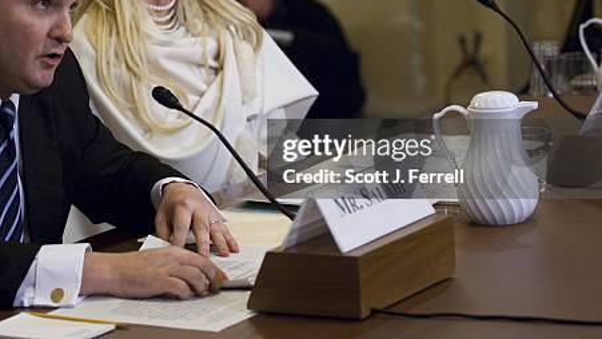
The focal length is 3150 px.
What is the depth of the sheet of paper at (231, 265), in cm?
471.1
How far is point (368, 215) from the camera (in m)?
4.215
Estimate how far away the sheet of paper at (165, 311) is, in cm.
426.6
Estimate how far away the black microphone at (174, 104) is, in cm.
500.0
